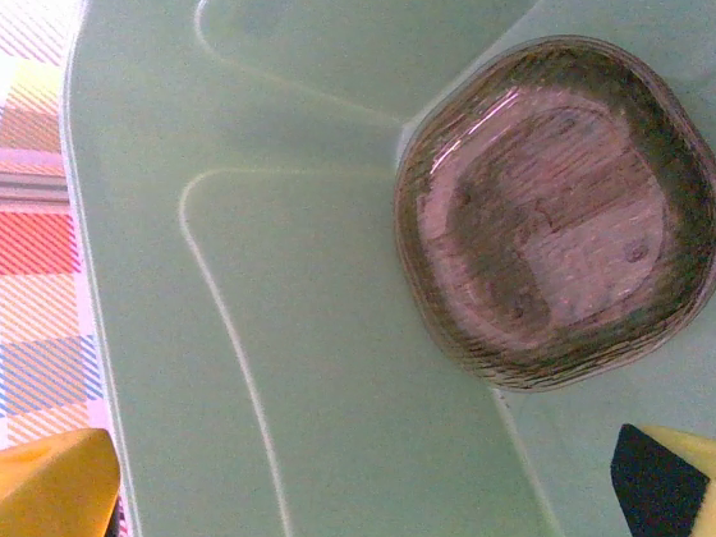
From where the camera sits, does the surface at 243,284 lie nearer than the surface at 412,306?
Yes.
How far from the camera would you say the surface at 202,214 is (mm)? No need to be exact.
232
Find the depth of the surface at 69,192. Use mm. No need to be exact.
207
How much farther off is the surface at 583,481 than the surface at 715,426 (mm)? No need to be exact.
42
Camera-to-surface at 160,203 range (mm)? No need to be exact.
223
